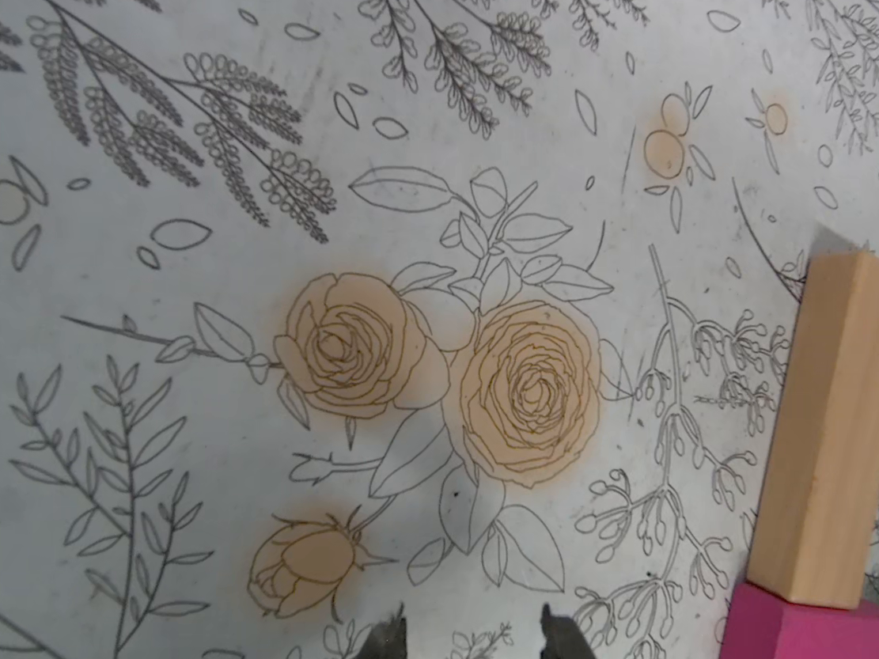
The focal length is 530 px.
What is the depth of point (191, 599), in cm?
9.2
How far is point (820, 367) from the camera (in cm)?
14.3
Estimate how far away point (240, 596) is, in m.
0.10
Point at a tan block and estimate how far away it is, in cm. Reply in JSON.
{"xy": [833, 427], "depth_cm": 13.9}
